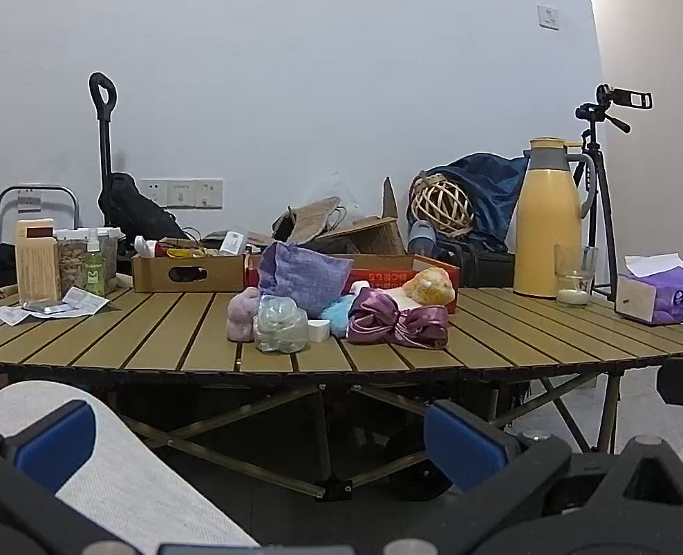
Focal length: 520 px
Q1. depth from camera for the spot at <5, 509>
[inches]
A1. 2.4 inches.

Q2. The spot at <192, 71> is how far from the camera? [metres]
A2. 1.445 metres.

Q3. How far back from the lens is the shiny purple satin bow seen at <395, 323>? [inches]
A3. 24.0 inches.

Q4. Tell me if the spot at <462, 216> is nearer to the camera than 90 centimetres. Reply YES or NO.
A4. NO.

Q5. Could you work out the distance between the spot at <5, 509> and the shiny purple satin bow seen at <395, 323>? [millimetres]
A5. 562 millimetres.

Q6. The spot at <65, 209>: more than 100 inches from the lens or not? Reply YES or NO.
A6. NO.

